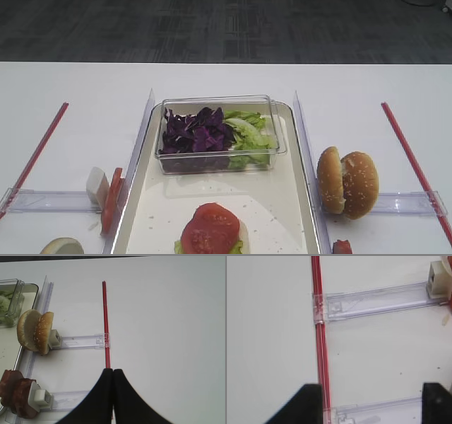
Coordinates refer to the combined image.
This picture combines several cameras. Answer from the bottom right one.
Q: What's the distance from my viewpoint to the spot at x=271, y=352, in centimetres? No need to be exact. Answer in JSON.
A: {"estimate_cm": 39}
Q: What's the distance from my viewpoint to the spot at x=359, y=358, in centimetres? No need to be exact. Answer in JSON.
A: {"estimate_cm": 37}
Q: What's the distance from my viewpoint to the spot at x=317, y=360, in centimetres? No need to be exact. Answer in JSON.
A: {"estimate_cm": 38}
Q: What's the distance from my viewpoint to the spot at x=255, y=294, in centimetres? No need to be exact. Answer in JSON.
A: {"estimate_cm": 43}
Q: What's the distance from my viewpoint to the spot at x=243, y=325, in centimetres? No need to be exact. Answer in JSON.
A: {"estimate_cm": 41}
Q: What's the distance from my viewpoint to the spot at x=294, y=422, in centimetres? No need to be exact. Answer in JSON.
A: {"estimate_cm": 9}
